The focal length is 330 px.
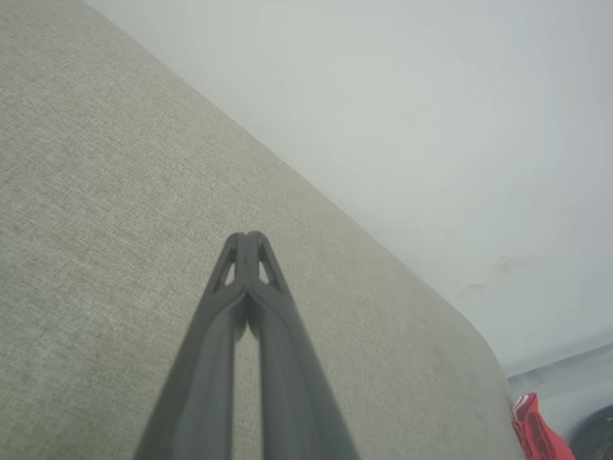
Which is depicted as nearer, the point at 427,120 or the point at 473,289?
the point at 427,120

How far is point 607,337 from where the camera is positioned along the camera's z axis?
105.2 centimetres

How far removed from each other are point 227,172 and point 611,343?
1295mm

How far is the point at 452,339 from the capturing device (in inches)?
20.49

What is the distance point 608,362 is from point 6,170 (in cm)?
146.8

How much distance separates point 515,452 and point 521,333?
0.664 metres

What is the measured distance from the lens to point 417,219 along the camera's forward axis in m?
0.765

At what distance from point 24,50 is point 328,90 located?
463mm

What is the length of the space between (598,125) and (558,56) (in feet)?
0.564

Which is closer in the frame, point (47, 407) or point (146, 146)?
point (47, 407)

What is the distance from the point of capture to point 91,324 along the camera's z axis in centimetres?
15.1

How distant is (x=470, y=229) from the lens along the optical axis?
788mm

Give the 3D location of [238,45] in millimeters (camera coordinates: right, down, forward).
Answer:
(-114, -315, 530)

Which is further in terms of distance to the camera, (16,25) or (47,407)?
(16,25)

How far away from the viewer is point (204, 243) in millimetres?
239

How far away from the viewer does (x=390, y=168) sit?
68.6cm

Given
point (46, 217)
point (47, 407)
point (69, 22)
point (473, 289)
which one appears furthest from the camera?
point (473, 289)

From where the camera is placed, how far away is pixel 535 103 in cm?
61.9

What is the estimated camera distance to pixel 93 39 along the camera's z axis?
296 mm

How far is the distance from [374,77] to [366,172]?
7.24 inches

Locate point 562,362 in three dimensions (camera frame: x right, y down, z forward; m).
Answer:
(0.817, 0.423, 1.150)

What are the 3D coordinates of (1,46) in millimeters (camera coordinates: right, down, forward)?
(-224, -136, 200)

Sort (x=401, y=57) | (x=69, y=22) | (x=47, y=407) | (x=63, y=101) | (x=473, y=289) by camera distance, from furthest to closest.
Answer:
(x=473, y=289), (x=401, y=57), (x=69, y=22), (x=63, y=101), (x=47, y=407)
